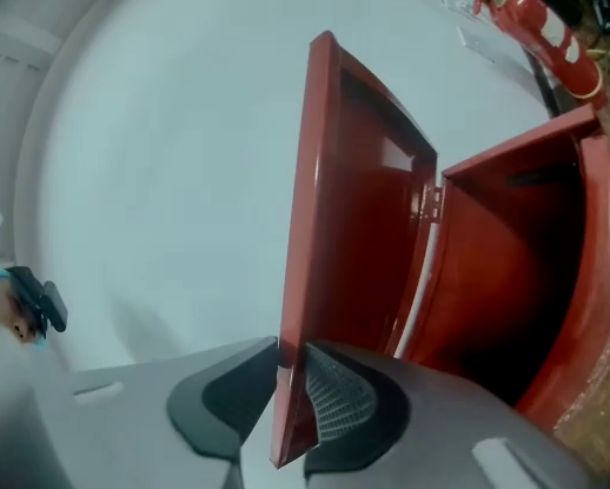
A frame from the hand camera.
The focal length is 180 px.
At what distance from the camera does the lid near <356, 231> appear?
128 mm
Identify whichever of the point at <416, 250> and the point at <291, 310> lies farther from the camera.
the point at <416, 250>
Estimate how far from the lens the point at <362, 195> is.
127 mm
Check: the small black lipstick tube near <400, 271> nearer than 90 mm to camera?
I'd need a view that shows the small black lipstick tube, and this one doesn't.
